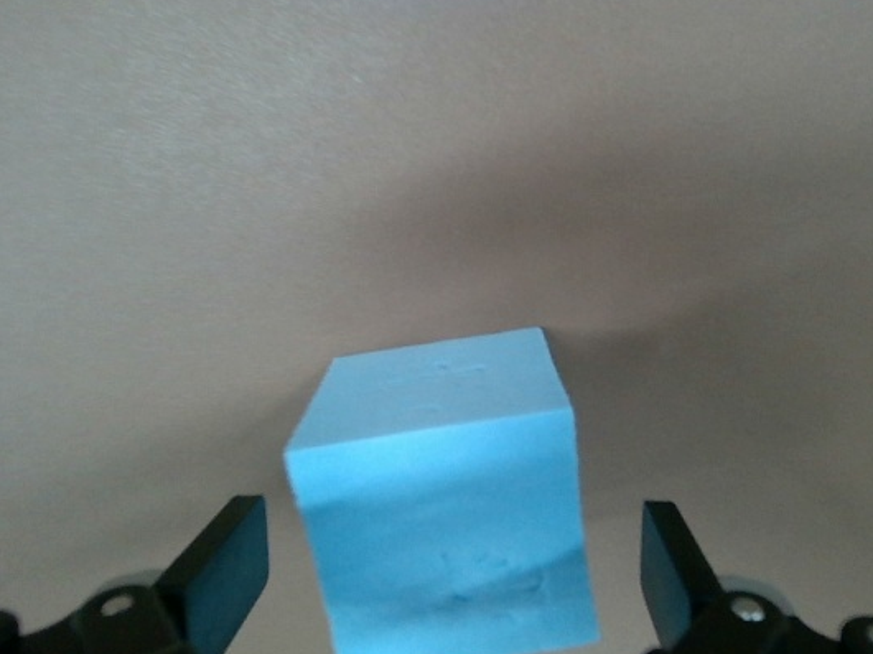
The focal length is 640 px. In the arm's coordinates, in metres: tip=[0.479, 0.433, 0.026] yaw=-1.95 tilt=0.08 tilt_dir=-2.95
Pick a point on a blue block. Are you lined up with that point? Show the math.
Blue block: at (443, 506)
Where the gripper would land: (459, 513)
Error right in the picture ≈ -0.003 m
Error up in the picture ≈ 0.018 m
Picture right, in the arm's axes = (cos(yaw), sin(yaw)) = (cos(-1.95), sin(-1.95)) = (-0.370, -0.929)
Picture up, in the arm's axes = (-sin(yaw), cos(yaw)) = (0.929, -0.370)
Move = error right × picture right + error up × picture up = -0.003 × (-0.370, -0.929) + 0.018 × (0.929, -0.370) = (0.018, -0.004) m
Target = tip + move = (0.479, 0.433) + (0.018, -0.004) = (0.497, 0.429) m
Distance to move = √(0.018² + (-0.004)²) = 0.018 m
Lined up (within 0.02 m)? 0.018 < 0.02, so yes
